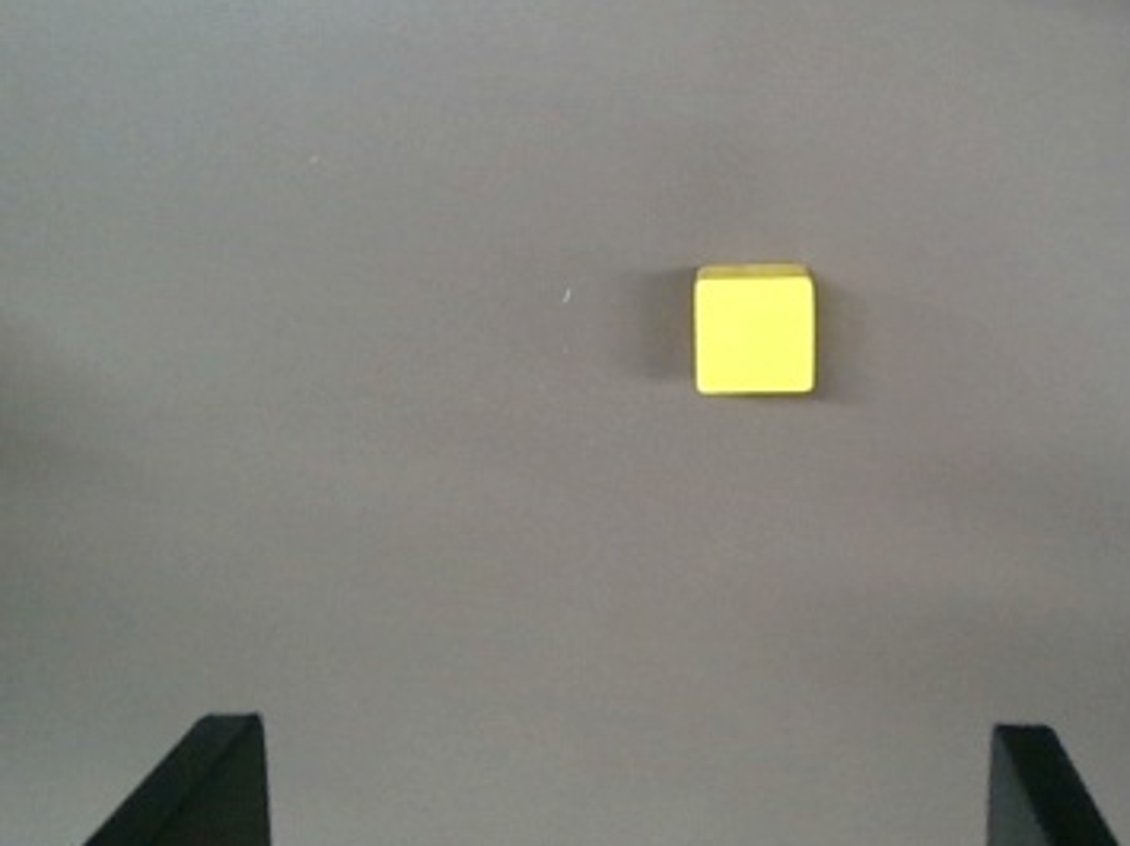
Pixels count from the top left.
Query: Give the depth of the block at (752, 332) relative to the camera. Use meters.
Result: 0.518 m
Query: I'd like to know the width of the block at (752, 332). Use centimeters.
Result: 5.3 cm
